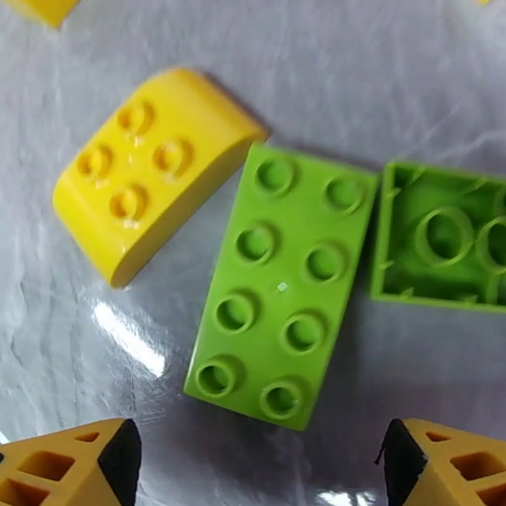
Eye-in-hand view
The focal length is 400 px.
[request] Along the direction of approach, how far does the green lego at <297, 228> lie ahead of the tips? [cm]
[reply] 2.5
